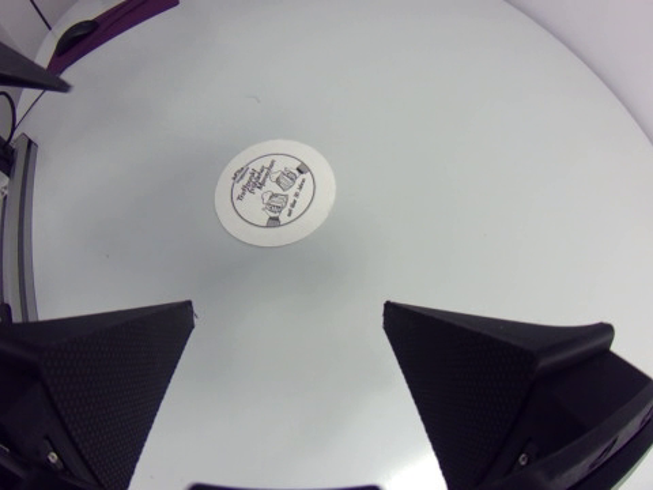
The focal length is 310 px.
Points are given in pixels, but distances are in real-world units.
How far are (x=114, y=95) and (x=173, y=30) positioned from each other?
0.518 feet

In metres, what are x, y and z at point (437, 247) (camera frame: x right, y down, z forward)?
(0.086, 0.002, 0.229)

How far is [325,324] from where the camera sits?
21.2cm

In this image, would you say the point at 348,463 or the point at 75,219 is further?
the point at 75,219

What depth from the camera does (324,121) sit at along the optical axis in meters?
0.273

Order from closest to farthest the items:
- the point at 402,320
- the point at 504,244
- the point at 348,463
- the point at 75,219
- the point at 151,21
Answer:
the point at 402,320, the point at 348,463, the point at 504,244, the point at 75,219, the point at 151,21

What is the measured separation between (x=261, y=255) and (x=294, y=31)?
30.2 centimetres

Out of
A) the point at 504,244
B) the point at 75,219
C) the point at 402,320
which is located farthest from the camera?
the point at 75,219

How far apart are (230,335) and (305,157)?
15.8cm

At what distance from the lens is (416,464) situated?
17.4cm

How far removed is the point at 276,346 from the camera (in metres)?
0.207

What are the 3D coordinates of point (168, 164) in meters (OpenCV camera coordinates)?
(-0.152, -0.078, 0.265)

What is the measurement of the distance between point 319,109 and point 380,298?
7.25 inches

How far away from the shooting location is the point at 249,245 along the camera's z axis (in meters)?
0.233

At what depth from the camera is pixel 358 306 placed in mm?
215

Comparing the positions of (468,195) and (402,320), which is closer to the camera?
(402,320)

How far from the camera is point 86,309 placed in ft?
0.709

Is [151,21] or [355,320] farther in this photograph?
[151,21]

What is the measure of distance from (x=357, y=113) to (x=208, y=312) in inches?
8.63

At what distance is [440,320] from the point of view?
0.264 ft

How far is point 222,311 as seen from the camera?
0.217 meters

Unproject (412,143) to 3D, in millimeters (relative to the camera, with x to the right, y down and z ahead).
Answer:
(79, -90, 262)

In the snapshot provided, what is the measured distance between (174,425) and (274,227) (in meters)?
0.175
